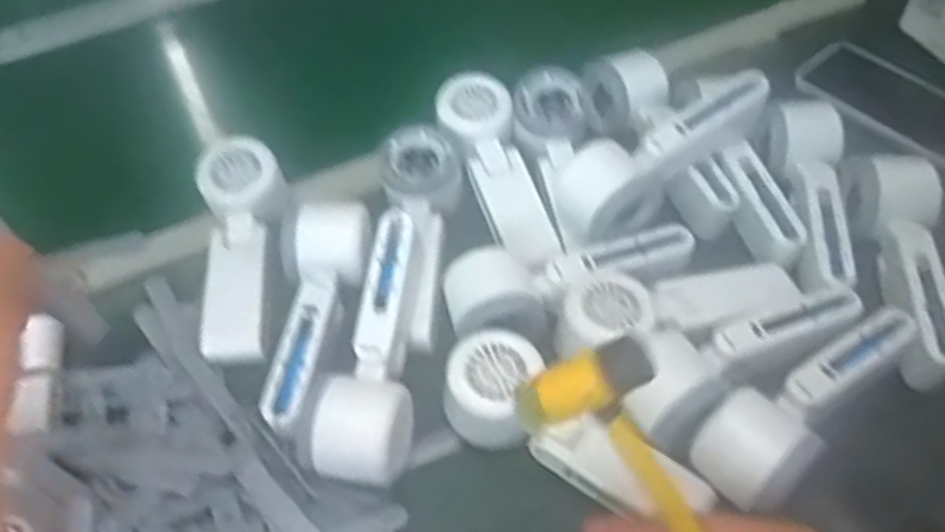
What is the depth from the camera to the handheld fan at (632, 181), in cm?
55.4
